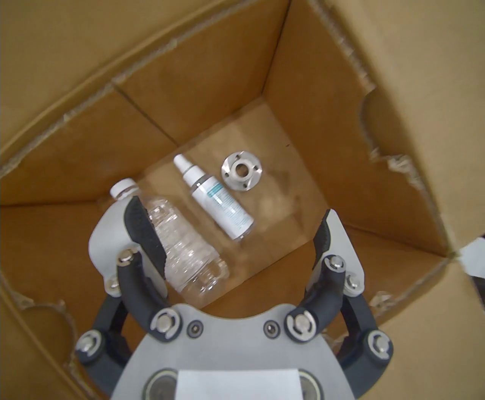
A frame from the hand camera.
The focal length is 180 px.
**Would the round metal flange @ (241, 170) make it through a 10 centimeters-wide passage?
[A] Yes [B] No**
A

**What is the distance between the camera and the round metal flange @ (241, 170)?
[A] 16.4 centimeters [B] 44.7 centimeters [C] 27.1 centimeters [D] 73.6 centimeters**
C

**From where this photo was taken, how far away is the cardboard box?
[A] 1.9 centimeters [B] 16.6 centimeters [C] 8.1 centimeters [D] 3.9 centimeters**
B

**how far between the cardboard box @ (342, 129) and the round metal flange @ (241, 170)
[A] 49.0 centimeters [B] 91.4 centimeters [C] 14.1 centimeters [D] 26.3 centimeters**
C

